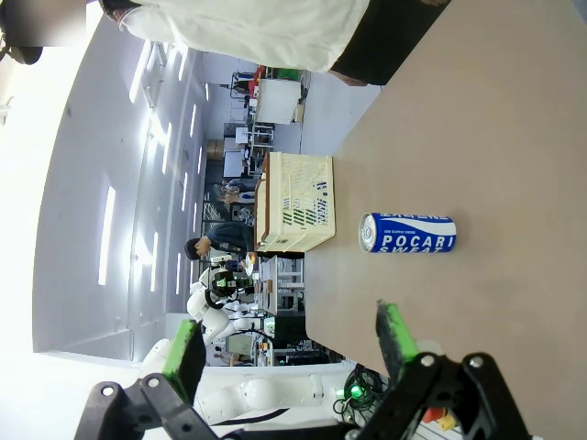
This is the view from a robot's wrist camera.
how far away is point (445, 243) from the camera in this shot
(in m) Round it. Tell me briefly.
Along the camera's viewing axis, point (445, 243) is 0.43 m out.
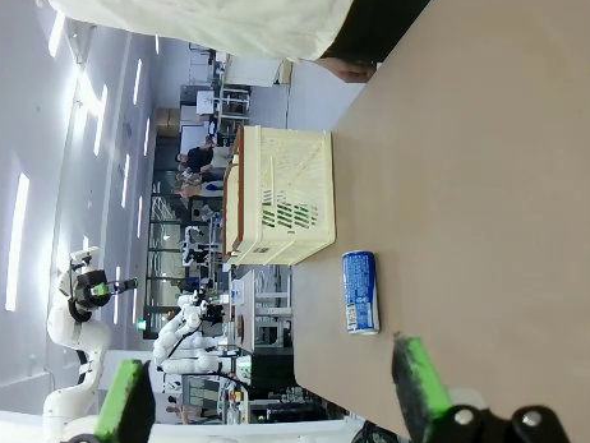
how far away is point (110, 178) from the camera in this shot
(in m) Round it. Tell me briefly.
Along the camera's viewing axis, point (110, 178) is 4.57 m out.
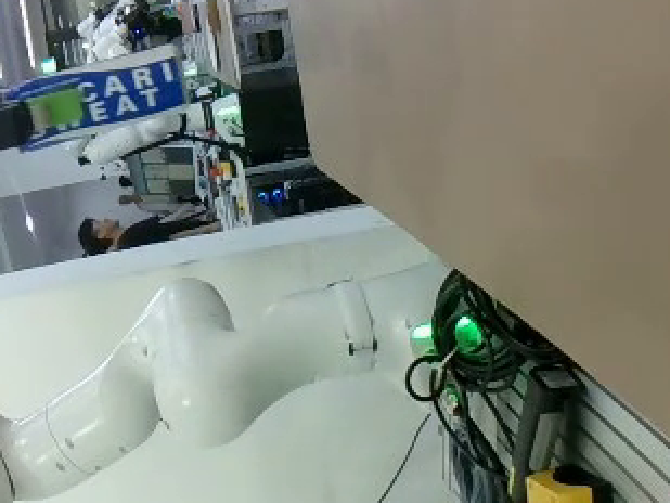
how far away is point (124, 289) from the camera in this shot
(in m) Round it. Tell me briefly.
Along the camera's viewing axis, point (124, 289) is 1.56 m out.
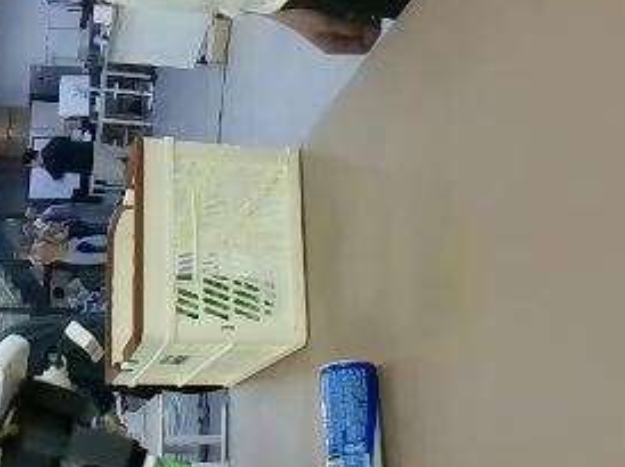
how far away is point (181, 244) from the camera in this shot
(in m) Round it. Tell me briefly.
Along the camera's viewing axis, point (181, 244) is 0.94 m out.
